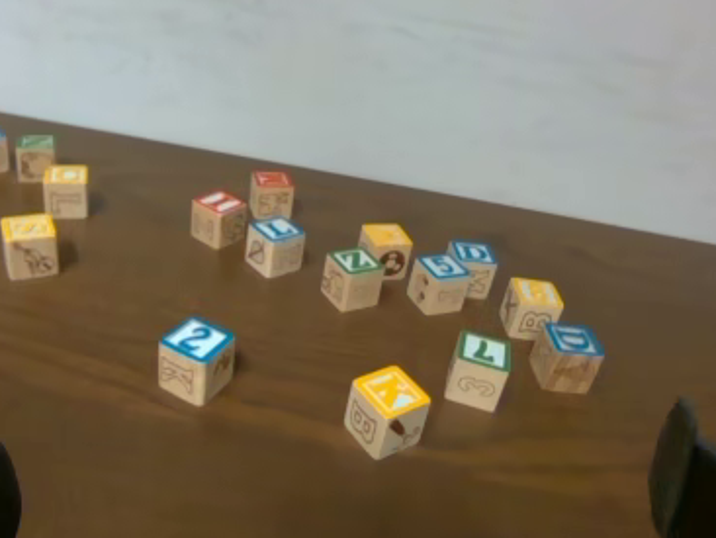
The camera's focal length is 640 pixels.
(1) Suppose the image is rotated so its right edge becomes the top edge. Would the yellow-topped cube at (533, 306) be above or below the block at (198, 347)?
Solution: Above.
(2) When swapping the yellow-topped cube at (533, 306) and the block at (198, 347), which object travels toward the left of the frame: the yellow-topped cube at (533, 306) or the block at (198, 347)?
Solution: The yellow-topped cube.
